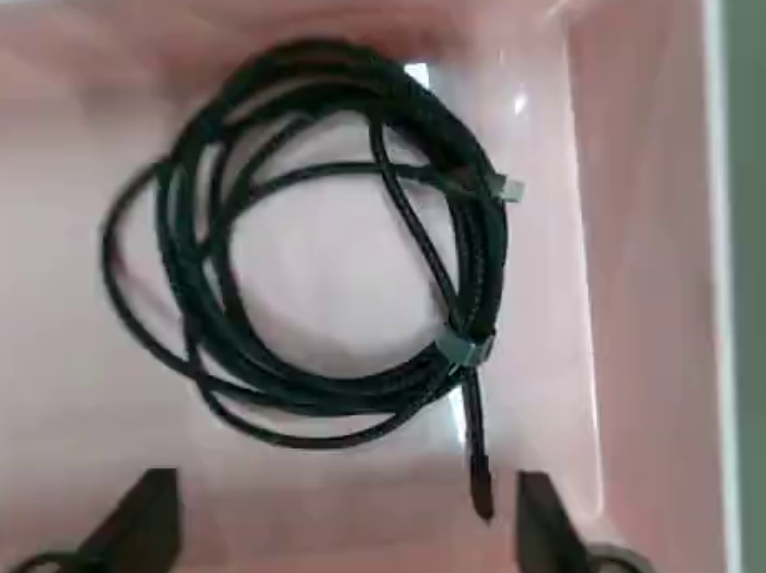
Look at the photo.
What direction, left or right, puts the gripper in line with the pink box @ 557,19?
right
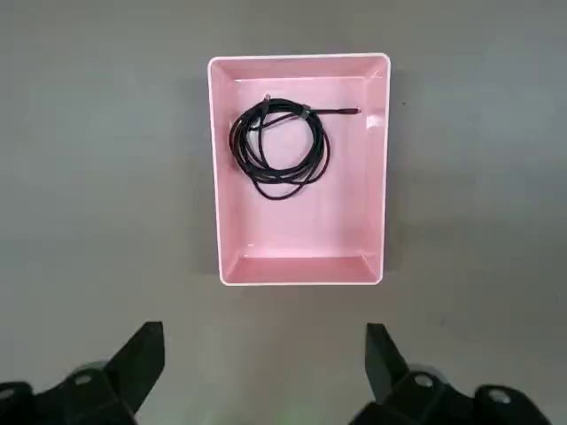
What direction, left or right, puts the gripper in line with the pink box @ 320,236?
right
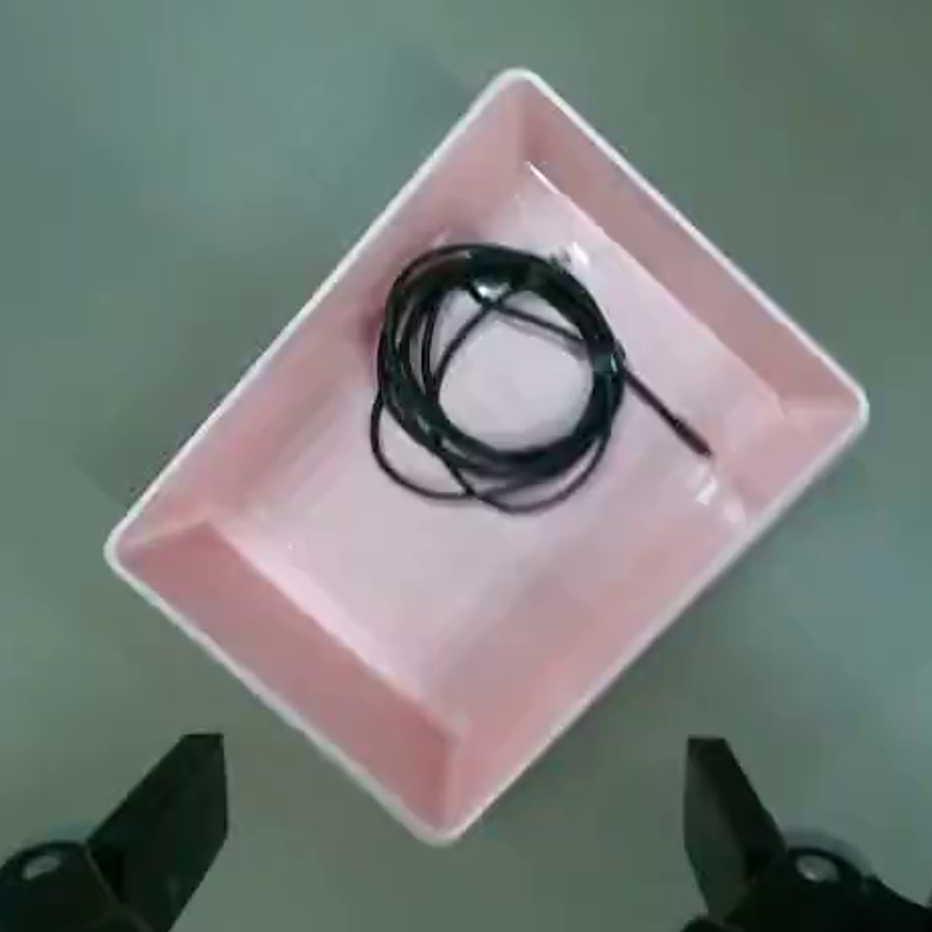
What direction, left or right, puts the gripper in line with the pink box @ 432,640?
left
